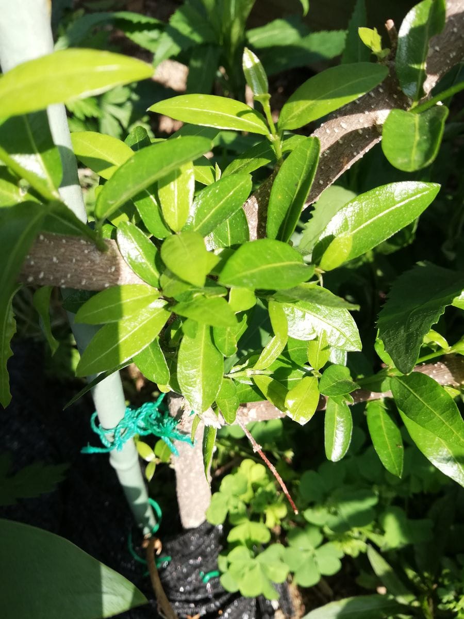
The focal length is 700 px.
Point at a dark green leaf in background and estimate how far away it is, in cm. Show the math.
Location: (292, 189)
Edge pixels: (273, 238), (310, 137)
Size in pixels = sqrt((310 - 273)**2 + (238 - 137)**2) = 108 px
Real size ~ 6.3 cm
Depth = focal length * real size / size in pixels = 700 * 6.3 / 108 = 40.8 cm
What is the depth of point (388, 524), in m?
0.858
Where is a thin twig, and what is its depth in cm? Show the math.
Location: (268, 464)
Edge pixels: (238, 418), (297, 512)
Size in pixels = sqrt((297 - 238)**2 + (512 - 418)**2) = 111 px
Real size ~ 8.0 cm
Depth = focal length * real size / size in pixels = 700 * 8.0 / 111 = 50.5 cm
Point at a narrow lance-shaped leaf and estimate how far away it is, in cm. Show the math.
Location: (372, 220)
Edge pixels: (313, 256), (435, 183)
Size in pixels = sqrt((435 - 313)**2 + (256 - 183)**2) = 142 px
Real size ~ 8.4 cm
Depth = focal length * real size / size in pixels = 700 * 8.4 / 142 = 41.4 cm
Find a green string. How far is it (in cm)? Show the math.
Location: (139, 426)
Edge pixels: (81, 450), (176, 421)
Size in pixels = sqrt((176 - 81)**2 + (450 - 421)**2) = 99 px
Real size ~ 8.9 cm
Depth = focal length * real size / size in pixels = 700 * 8.9 / 99 = 62.9 cm
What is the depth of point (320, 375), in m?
0.480
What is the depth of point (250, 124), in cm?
41.8
